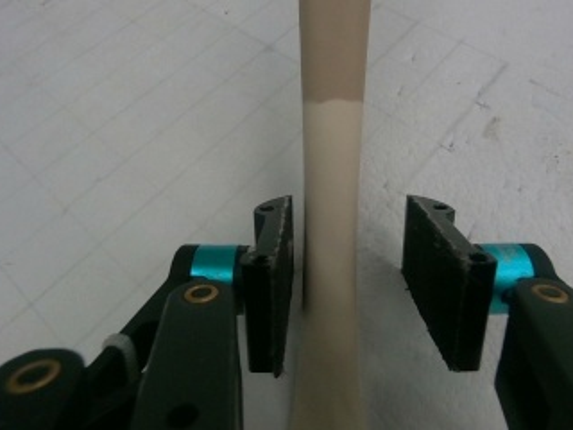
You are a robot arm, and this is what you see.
1. Report the depth value at point (273, 104).
141 mm
2. How far does the camera sit from point (321, 310)?
85 mm
3. Estimate depth: point (554, 36).
145 mm
